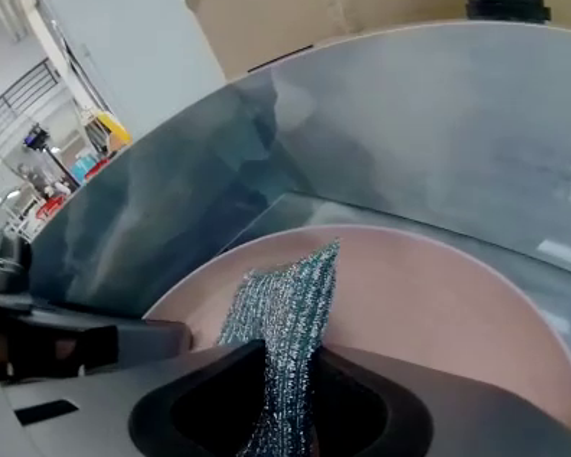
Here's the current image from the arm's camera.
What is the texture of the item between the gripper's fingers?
Sparkly, ribbed and woven-looking

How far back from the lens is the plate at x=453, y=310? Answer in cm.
9.6 centimetres

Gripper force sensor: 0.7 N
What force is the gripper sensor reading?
The gripper force sensor reads 0.7 N.

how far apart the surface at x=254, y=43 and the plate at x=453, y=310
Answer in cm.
39.0 centimetres

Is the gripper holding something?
Yes, it is.

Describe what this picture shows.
A robot gripper holds a sparkly green and silver scrubbing pad over a pinkish plate, with a grey, shiny-walled surface around it and a workspace in the background.

